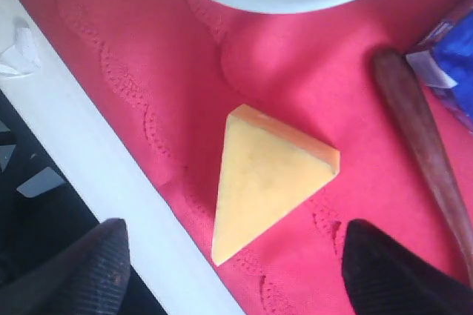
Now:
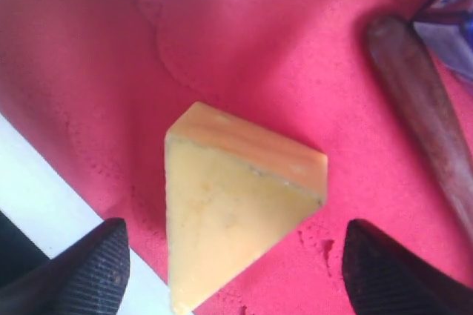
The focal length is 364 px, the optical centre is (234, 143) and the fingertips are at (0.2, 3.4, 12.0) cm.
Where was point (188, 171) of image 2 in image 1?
[241, 144]
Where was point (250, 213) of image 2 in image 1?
[282, 178]
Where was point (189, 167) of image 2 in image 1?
[241, 140]
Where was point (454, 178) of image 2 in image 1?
[433, 169]
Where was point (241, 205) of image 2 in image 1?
[276, 172]
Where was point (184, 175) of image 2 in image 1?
[238, 147]
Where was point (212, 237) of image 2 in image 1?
[252, 197]
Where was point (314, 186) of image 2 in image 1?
[330, 162]
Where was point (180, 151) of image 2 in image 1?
[237, 128]
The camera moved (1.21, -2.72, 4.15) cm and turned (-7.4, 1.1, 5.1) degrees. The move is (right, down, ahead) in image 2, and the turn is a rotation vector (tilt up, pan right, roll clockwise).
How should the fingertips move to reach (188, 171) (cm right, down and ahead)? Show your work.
Match in image 1: (241, 144)
Lens distortion: small
With the camera's turn undone = (241, 144) rotated by (7.4, -1.1, -5.1) degrees = (232, 96)
Parallax in y = 96 − 171 = -75 px
Pixels from centre = 96 − 143 = -47 px
Depth = (focal length × move down − pixels from centre × move ahead) / parallax = (364 × (-2.72) − (-47) × 4.15) / (-75) = (-990.08 − (-195.05)) / (-75) = -795.03 / (-75) = 10.6 cm
Right of the camera = (x − centre x) × depth / focal length = (188 − 234) × 10.6 / 364 = -1.3 cm
Down from the camera = (y − centre y) × depth / focal length = (171 − 143) × 10.6 / 364 = 0.8 cm
From the fingertips = (right, down, depth) − fingertips = (-1.3, 0.8, 10.6) − (0.2, 3.4, 12.0) = (-1.5, -2.6, -1.4) cm
Is that point where the fingertips would close? no
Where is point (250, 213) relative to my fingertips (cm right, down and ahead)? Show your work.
Match in image 1: (282, 178)
Lens distortion: small
With the camera's turn undone = (282, 178) rotated by (7.4, -1.1, -5.1) degrees = (276, 127)
Parallax in y = 127 − 213 = -86 px
Pixels from centre = 127 − 143 = -16 px
Depth = (focal length × move down − pixels from centre × move ahead) / parallax = (364 × (-2.72) − (-16) × 4.15) / (-86) = (-990.08 − (-66.4)) / (-86) = -923.68 / (-86) = 10.7 cm
Right of the camera = (x − centre x) × depth / focal length = (250 − 234) × 10.7 / 364 = 0.5 cm
Down from the camera = (y − centre y) × depth / focal length = (213 − 143) × 10.7 / 364 = 2.1 cm
From the fingertips = (right, down, depth) − fingertips = (0.5, 2.1, 10.7) − (0.2, 3.4, 12.0) = (0.3, -1.3, -1.3) cm
Is that point where the fingertips would close? maybe
